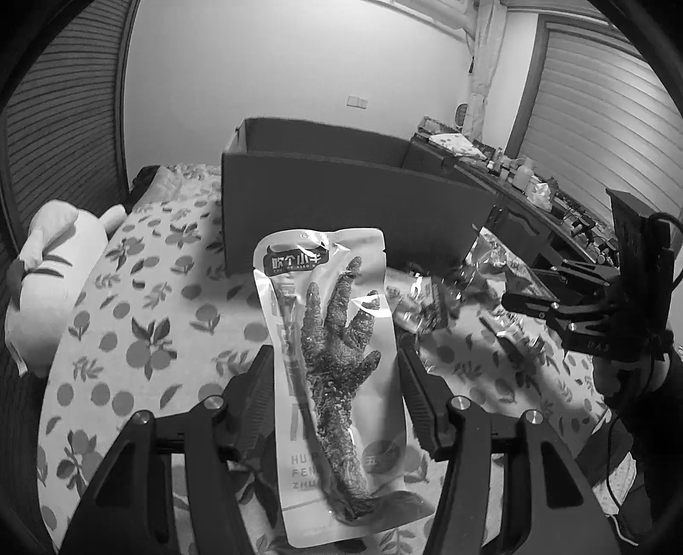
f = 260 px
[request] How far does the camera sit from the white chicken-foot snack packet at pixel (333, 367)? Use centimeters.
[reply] 10.8 cm
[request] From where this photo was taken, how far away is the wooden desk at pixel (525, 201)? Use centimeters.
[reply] 116.2 cm
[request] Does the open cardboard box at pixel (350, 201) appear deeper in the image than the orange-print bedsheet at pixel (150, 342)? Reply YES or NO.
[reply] YES
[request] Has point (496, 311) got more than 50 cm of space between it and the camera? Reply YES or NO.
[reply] NO
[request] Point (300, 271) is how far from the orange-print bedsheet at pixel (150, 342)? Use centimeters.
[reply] 14.6 cm
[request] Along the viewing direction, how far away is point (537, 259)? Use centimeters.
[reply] 111.9 cm
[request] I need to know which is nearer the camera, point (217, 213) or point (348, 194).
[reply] point (348, 194)
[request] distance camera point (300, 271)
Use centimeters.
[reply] 13.6 cm
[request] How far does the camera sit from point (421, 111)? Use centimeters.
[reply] 187.3 cm
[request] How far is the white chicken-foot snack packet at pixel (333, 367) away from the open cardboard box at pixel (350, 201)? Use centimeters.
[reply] 16.0 cm
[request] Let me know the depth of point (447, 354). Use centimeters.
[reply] 22.6 cm
